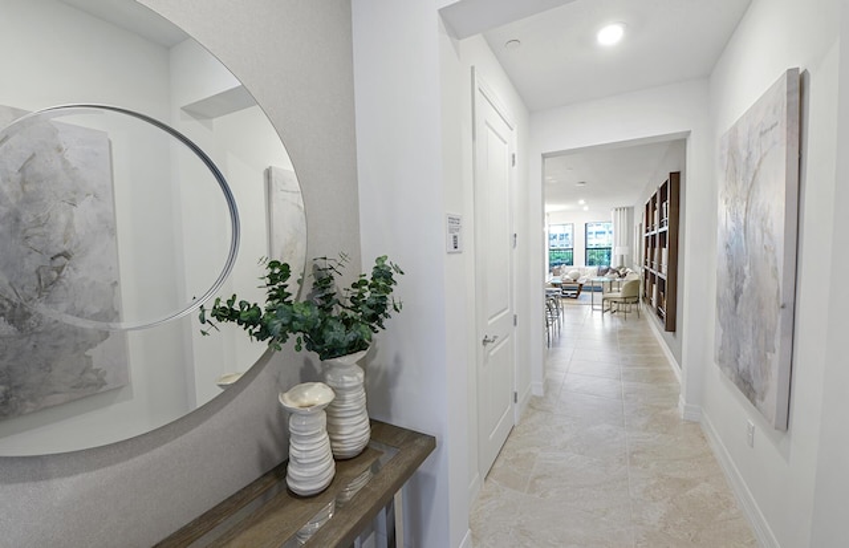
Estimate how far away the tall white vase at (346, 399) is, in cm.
118.1
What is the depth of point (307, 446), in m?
1.024
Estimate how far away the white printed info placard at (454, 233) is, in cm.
141.9
